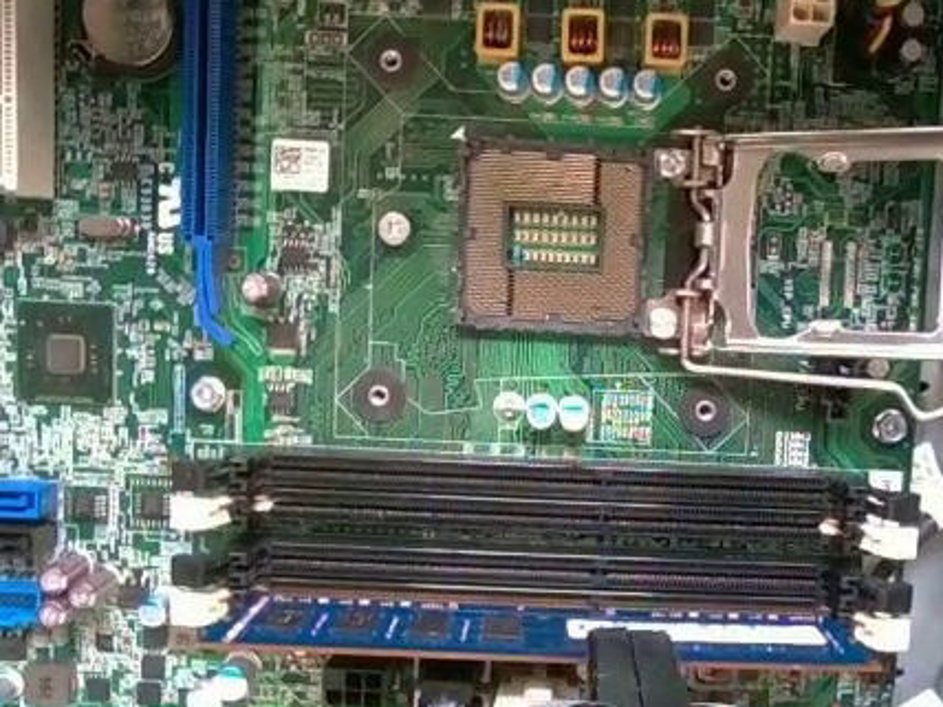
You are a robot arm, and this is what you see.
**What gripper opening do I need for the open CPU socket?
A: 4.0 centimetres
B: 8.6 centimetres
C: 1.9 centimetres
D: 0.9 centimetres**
A

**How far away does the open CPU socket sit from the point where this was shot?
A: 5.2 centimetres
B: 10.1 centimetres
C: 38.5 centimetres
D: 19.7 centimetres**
D

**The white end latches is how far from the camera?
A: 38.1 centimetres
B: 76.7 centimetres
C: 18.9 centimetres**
C

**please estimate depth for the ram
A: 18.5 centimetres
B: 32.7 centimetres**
A

